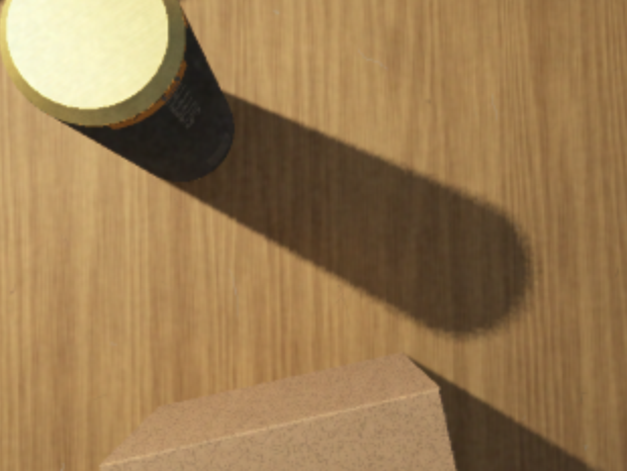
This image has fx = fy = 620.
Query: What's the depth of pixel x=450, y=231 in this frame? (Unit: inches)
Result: 12.3 inches
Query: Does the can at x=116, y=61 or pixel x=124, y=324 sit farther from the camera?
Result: Pixel x=124, y=324
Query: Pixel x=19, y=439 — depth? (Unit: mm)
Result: 305 millimeters
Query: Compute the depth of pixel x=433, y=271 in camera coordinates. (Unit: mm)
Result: 311 millimeters
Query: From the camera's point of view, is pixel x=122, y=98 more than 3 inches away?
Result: Yes
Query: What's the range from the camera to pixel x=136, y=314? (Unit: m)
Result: 0.308 meters
